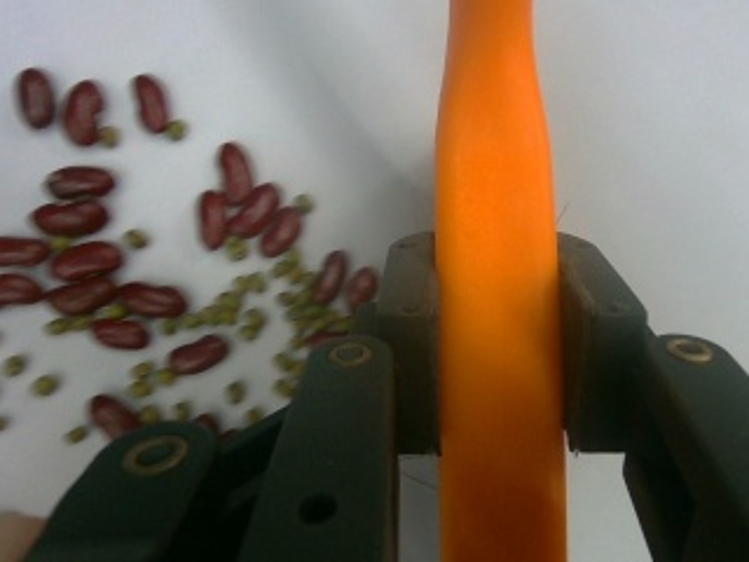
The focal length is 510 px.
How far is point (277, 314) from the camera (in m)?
0.139
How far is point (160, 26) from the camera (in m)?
0.138
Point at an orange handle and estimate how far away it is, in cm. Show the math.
Location: (502, 469)
Opposite edges: (441, 282), (558, 279)
Size in the image = √((558 − 441)² + (282 − 279)²) = 117 px
Real size ≈ 1.9 cm
Distance from the camera = focal length × real size ÷ size in the image = 510 × 1.9 ÷ 117 = 8.3 cm
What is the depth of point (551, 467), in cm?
8.1
